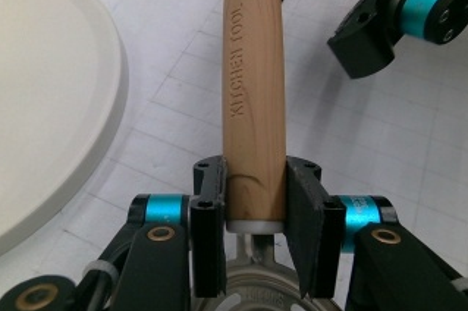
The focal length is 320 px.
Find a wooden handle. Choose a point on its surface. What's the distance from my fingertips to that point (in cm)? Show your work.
Where the fingertips would meet: pixel (250, 189), depth ≈ 11.4 cm
Wooden handle: pixel (254, 97), depth ≈ 9.3 cm
Ahead = object depth − fingertip depth = 9.3 − 11.4 = -2.1 cm
Right of the fingertips ≈ 0.0 cm
Down from the fingertips ≈ -2.8 cm
Straight-line distance = √(ahead² + right² + down²) = √((-2.1)² + 0.0² + (-2.8)²) = 3.5 cm
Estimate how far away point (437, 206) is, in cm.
14.8
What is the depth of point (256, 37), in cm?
10.1
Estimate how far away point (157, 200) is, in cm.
7.6
